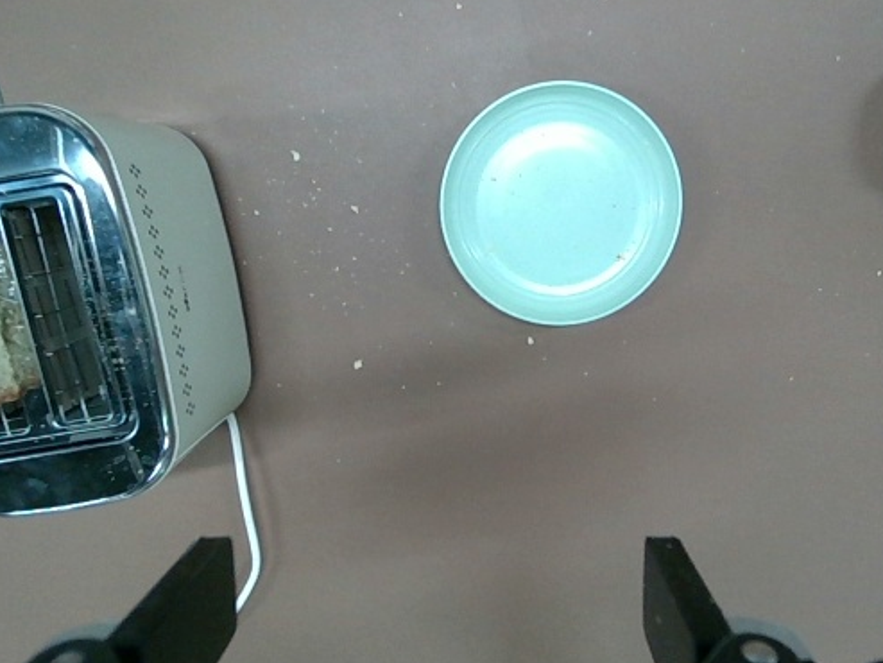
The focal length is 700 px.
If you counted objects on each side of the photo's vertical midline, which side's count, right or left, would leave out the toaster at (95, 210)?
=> right
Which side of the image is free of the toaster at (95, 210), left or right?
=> right
